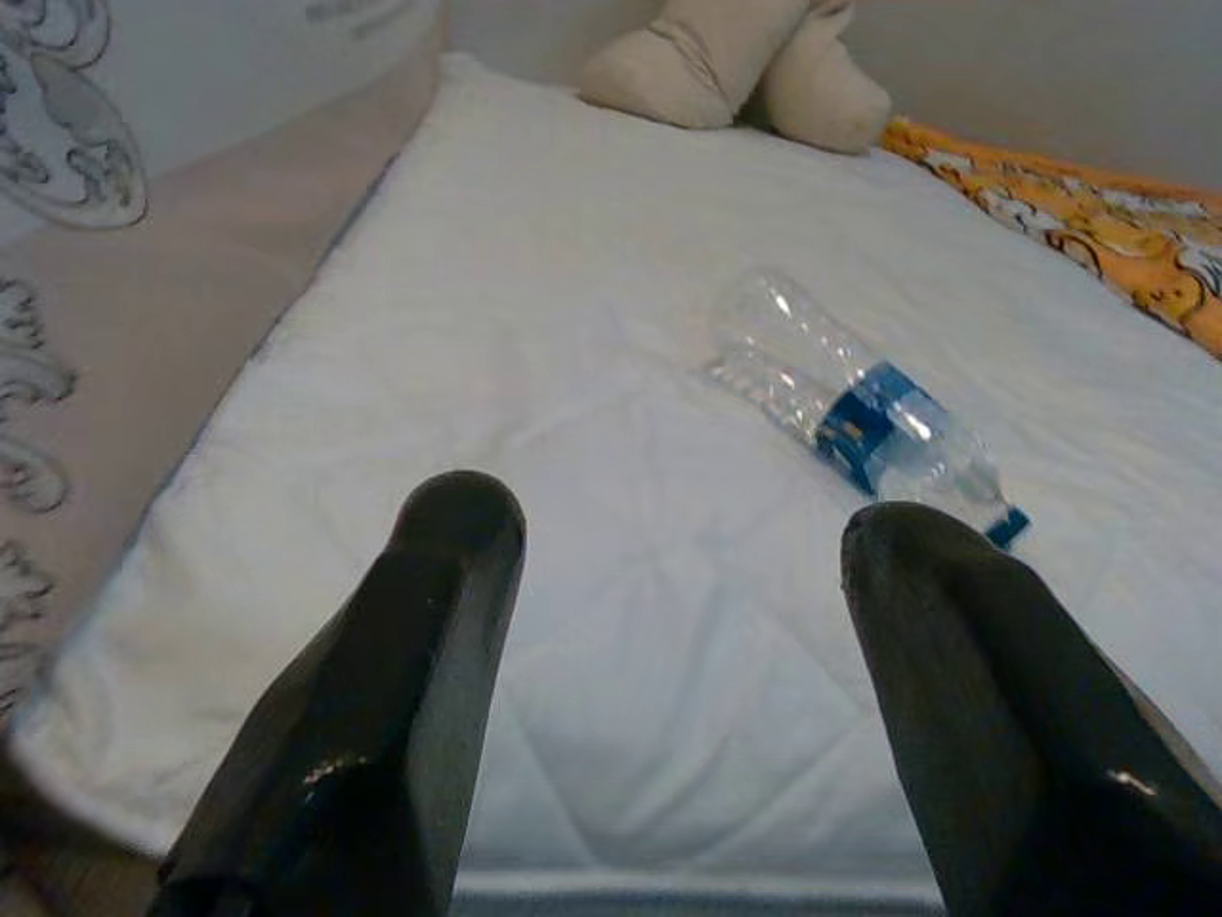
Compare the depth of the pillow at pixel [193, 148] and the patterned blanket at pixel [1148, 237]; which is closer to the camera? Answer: pillow
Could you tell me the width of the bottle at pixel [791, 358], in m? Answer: 0.063
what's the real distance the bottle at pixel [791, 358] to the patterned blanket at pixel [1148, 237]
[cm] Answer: 79.3
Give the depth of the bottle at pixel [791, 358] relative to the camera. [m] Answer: 0.519
